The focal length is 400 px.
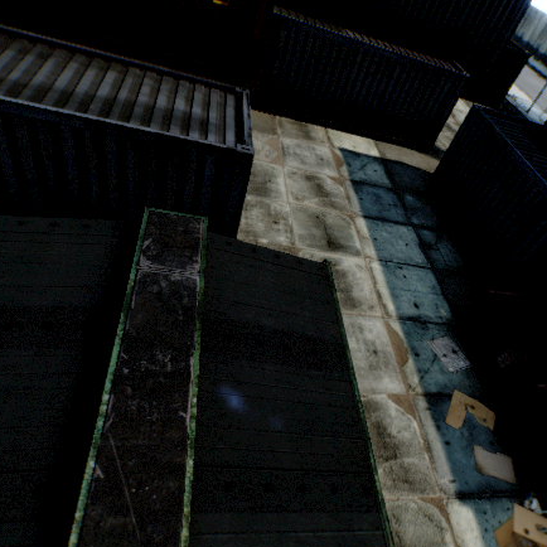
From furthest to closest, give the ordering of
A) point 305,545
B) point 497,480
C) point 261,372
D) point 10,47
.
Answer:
1. point 10,47
2. point 497,480
3. point 261,372
4. point 305,545

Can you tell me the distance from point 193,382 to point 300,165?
11569 millimetres

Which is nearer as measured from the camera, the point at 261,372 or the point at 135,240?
the point at 261,372

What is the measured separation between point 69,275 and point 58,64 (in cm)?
583

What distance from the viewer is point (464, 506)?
20.7ft

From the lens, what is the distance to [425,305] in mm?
9836

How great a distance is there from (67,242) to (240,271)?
1460mm

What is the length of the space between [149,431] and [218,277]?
157cm

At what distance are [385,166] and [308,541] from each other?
1428 centimetres

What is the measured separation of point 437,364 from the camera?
27.9 ft

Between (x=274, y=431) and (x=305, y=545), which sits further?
(x=274, y=431)

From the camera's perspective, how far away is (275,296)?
3730 millimetres

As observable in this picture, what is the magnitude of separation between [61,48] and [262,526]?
867cm

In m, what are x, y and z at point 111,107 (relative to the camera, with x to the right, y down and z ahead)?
(-2.55, -2.60, 6.95)

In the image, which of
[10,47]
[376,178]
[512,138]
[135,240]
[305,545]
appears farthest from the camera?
[376,178]

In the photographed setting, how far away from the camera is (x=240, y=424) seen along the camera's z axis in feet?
8.86

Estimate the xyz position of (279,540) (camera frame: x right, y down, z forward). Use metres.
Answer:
(0.04, 1.59, 2.26)

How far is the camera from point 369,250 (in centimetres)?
1096

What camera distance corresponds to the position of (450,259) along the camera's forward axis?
11.6m

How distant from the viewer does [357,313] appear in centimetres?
908

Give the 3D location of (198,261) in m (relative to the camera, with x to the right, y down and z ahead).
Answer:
(-0.61, -0.09, 3.46)

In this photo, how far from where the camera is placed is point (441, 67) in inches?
579

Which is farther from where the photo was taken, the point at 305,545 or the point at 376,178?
the point at 376,178
